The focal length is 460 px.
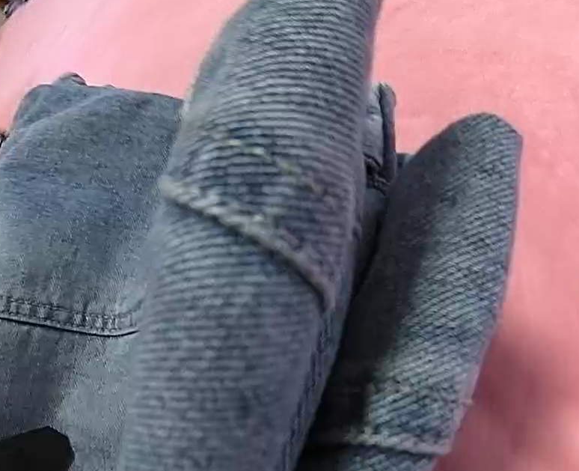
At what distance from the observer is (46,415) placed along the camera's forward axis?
0.13 meters

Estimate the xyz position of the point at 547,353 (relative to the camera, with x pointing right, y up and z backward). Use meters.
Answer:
(0.090, -0.033, -0.137)

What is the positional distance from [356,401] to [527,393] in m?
0.10

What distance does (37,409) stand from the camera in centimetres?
12.7

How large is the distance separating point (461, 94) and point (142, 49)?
342 millimetres

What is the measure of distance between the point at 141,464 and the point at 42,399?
0.341ft

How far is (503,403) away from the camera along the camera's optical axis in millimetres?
135

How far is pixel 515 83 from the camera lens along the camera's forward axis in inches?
7.53

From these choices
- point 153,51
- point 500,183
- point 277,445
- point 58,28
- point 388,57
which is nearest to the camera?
point 277,445

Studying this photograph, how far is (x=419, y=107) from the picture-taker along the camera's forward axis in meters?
0.21

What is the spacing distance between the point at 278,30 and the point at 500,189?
4.6cm

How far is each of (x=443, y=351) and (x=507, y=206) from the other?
0.094 feet

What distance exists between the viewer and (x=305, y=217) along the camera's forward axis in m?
0.05

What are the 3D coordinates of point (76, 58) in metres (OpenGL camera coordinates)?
(-0.276, 0.265, -0.563)

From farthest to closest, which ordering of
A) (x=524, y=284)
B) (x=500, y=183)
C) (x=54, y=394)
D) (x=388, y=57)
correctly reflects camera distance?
(x=388, y=57) > (x=524, y=284) > (x=54, y=394) > (x=500, y=183)

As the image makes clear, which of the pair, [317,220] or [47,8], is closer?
[317,220]

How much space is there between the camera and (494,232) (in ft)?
0.24

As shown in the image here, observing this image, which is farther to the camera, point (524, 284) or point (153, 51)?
point (153, 51)

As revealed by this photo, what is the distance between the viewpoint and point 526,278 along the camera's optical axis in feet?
0.50

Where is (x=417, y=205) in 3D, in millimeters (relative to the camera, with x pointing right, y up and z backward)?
(23, 6, -81)

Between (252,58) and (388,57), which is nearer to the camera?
(252,58)

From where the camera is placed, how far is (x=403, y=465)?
6.3 cm

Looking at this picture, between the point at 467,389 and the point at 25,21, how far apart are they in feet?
4.65
